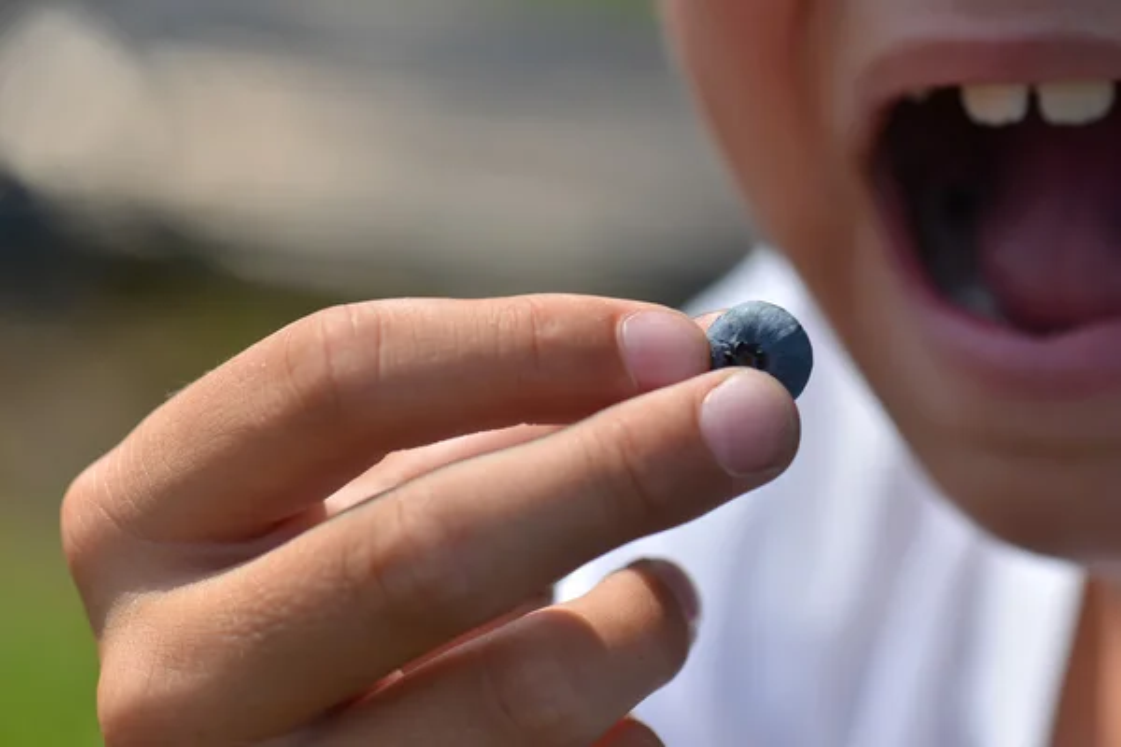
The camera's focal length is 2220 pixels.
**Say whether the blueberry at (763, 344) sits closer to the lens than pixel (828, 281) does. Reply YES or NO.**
YES

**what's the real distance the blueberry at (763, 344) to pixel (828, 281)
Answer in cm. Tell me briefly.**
Straight line: 7.5 centimeters.

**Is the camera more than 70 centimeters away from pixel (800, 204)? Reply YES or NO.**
NO

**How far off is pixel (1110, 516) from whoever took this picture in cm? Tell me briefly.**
Somewhere near 30.6 centimeters.

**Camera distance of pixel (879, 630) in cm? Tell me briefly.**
Somewhere near 40.0 centimeters.

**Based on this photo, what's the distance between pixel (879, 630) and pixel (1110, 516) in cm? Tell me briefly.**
Roughly 10.0 centimeters.

